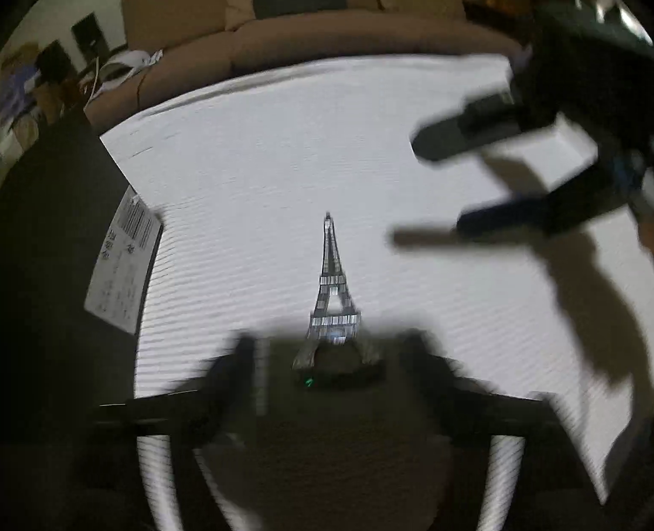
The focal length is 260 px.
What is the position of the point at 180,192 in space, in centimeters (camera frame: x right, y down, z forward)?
(-14.6, -7.3, 22.7)

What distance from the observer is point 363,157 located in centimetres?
23.0

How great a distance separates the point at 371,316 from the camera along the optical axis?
0.163 metres

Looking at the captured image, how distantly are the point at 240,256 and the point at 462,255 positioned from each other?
16.5 centimetres

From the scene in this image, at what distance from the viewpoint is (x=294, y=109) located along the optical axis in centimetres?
27.9

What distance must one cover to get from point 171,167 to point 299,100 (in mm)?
178

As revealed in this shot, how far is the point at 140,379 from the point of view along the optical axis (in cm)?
14.3

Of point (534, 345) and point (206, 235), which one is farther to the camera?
point (206, 235)

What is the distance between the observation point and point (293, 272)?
180 mm

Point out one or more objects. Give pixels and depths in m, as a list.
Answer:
- Eiffel Tower model [331, 298]: 0.169 m
- striped table [255, 171]: 0.231 m

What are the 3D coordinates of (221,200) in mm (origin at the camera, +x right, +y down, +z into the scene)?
(-94, -58, 217)

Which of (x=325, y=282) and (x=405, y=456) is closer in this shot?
(x=405, y=456)

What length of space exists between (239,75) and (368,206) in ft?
2.359

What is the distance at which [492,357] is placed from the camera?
0.463 ft

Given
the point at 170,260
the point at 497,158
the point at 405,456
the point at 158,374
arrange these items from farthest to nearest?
the point at 497,158
the point at 170,260
the point at 158,374
the point at 405,456

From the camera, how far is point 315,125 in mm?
259

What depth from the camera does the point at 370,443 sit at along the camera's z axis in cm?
12.5

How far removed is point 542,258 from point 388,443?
19.0cm
